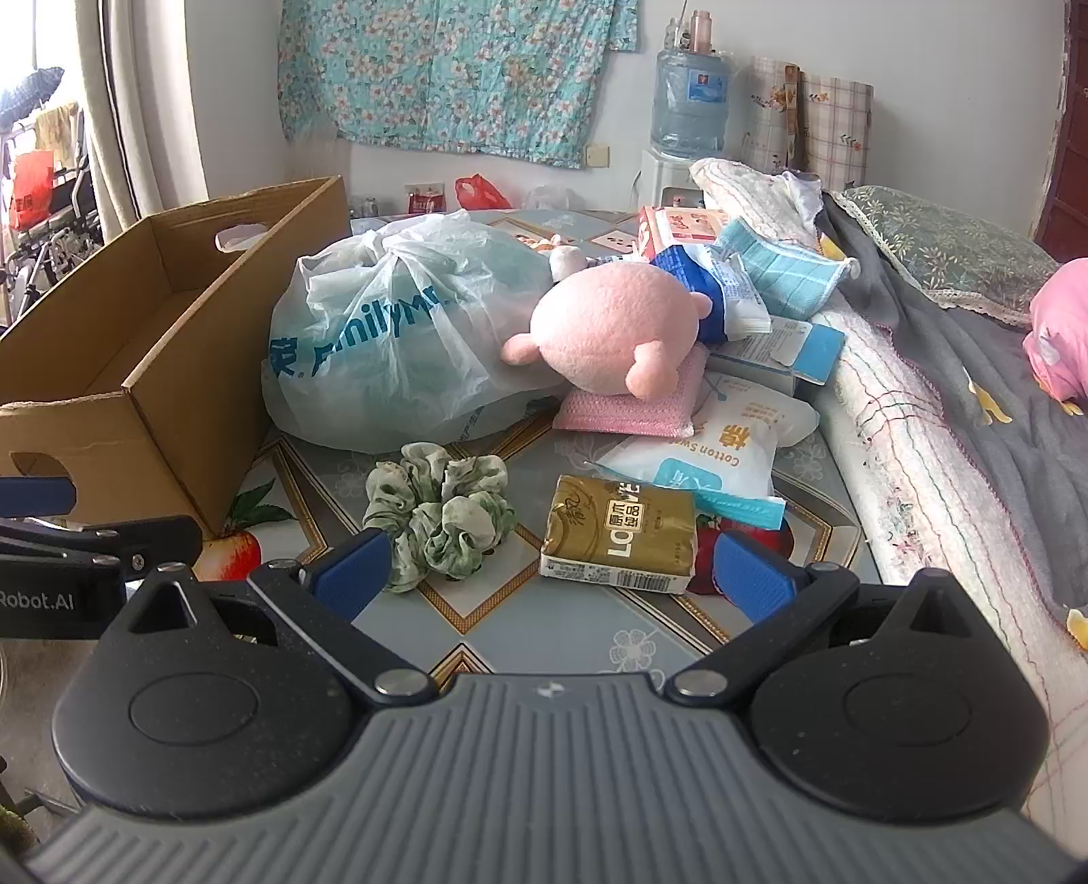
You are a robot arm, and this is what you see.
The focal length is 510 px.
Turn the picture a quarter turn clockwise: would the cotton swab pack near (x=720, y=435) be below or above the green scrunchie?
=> below
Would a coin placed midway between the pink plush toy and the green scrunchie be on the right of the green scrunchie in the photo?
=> yes
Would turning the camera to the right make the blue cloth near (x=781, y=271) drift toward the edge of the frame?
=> no
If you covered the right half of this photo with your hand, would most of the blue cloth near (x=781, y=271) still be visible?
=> no
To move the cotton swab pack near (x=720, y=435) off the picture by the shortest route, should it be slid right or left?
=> right
